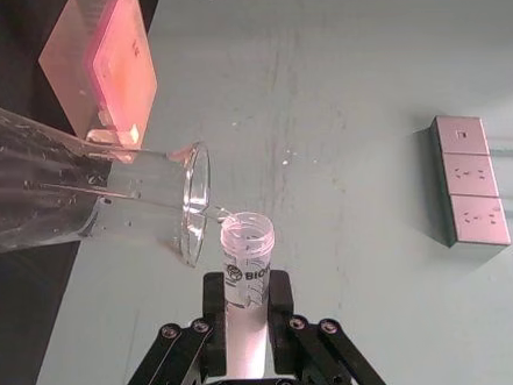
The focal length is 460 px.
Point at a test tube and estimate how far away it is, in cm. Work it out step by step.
Location: (246, 232)
Edge pixels: (225, 296), (266, 296)
Span in the image = 266 - 225 = 41 px
Actual span ≈ 1.4 cm
Depth = focal length · actual span / span in the image = 460 · 1.4 / 41 = 15.7 cm
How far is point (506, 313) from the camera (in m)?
0.703
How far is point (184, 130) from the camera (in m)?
0.910
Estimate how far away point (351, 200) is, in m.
0.818
